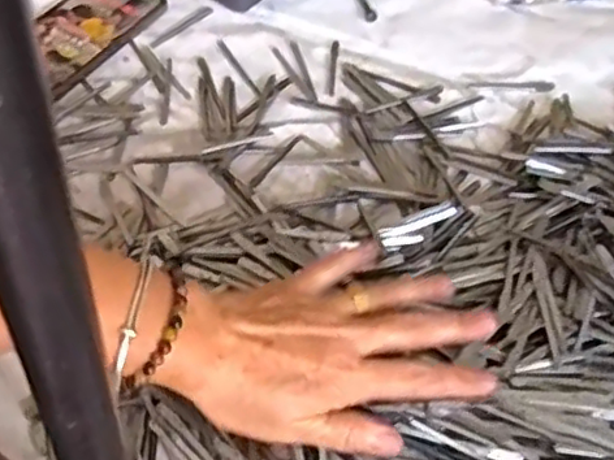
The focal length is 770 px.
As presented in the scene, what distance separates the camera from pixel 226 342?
37.2 centimetres

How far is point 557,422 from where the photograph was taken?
434 millimetres

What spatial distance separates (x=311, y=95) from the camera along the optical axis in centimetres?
58.9

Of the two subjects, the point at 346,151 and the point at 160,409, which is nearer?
the point at 160,409

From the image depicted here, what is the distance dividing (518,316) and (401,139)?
159 millimetres

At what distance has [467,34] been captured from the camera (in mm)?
645

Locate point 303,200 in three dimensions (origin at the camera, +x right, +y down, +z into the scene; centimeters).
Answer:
(-0.3, -2.0, 52.8)

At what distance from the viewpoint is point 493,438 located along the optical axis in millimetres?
424

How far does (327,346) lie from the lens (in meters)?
0.397

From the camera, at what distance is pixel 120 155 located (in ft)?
1.762

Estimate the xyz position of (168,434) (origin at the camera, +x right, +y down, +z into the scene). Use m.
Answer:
(-0.074, 0.108, 0.412)

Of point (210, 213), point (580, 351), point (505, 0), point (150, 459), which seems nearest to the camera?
point (150, 459)

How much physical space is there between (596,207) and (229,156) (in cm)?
24.3

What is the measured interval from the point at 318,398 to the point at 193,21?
1.210ft

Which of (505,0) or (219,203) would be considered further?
(505,0)

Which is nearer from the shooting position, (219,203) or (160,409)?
(160,409)

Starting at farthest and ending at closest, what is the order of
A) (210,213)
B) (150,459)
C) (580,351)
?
(210,213) > (580,351) > (150,459)

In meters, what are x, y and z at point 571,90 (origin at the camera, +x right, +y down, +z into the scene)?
(0.203, -0.109, 0.615)

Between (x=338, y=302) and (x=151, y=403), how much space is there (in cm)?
11.5

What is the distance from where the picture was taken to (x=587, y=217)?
512 mm

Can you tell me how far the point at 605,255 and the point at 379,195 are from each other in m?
0.144

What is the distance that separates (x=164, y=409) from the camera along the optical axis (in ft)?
1.372

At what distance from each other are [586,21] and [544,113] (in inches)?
5.01
